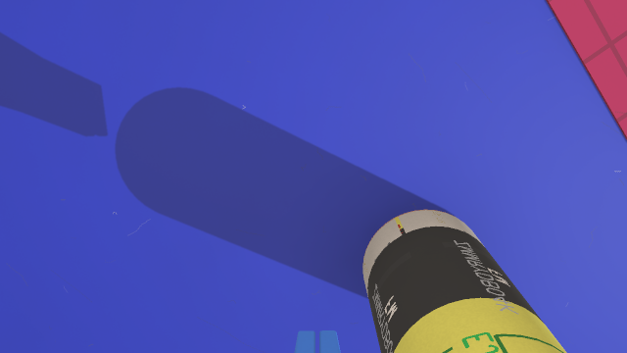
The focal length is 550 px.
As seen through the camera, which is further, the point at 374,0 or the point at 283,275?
the point at 283,275

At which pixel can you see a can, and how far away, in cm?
(445, 291), 16.9 cm

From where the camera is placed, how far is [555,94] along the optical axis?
8.87 inches

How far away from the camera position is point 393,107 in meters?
0.225

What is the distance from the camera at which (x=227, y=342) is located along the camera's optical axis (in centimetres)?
25.6

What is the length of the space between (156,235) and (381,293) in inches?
4.10

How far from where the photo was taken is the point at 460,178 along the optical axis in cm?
23.5

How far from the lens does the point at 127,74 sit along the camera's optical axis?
0.219m

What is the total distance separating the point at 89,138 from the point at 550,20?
0.633ft

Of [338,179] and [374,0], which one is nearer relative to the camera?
[374,0]

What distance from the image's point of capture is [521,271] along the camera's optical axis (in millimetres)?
248

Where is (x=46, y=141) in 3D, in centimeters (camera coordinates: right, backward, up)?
(-11.1, -22.7, 1.4)

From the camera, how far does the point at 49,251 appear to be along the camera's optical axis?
0.241m

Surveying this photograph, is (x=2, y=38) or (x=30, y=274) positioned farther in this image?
(x=30, y=274)

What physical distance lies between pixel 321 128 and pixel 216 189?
0.052 meters

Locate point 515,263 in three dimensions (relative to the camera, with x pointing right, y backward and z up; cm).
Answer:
(9.2, -24.7, -3.9)

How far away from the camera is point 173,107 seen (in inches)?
8.80

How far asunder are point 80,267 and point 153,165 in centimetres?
5.9
